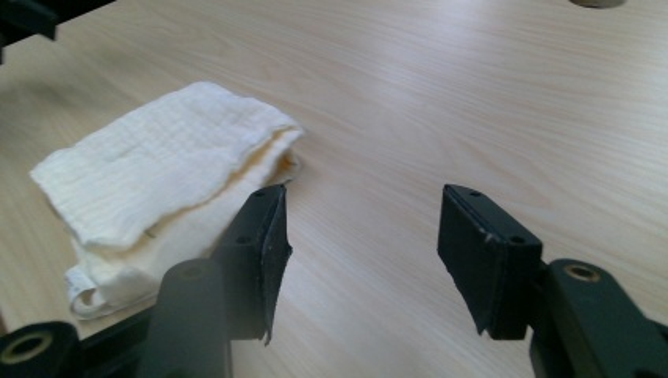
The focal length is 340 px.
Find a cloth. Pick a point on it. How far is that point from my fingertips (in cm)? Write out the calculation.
Where the fingertips would meet: pixel (360, 215), depth ≈ 11.2 cm
Cloth: pixel (148, 185), depth ≈ 21.1 cm
Ahead = object depth - fingertip depth = 21.1 - 11.2 = 9.9 cm
Right of the fingertips ≈ -12.3 cm
Down from the fingertips ≈ -1.1 cm
Distance = sqrt(ahead^2 + right^2 + down^2) = sqrt(9.9^2 + (-12.3)^2 + (-1.1)^2) = 15.8 cm
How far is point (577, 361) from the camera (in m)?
0.05
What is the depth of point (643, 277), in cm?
15.8
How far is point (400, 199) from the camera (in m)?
0.20
